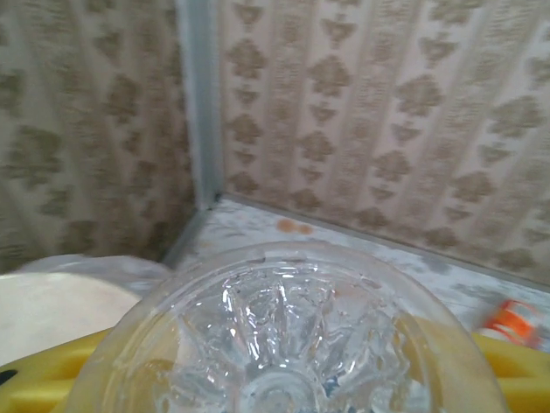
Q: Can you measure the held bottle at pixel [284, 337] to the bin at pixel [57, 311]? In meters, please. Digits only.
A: 0.258
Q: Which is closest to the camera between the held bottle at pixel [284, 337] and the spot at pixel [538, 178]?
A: held bottle at pixel [284, 337]
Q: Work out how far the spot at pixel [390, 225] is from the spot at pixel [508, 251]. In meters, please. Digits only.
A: 0.224
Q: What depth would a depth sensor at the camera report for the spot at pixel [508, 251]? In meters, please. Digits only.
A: 0.645
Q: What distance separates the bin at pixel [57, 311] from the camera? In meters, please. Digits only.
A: 0.265
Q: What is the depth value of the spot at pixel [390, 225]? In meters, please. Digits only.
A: 0.698
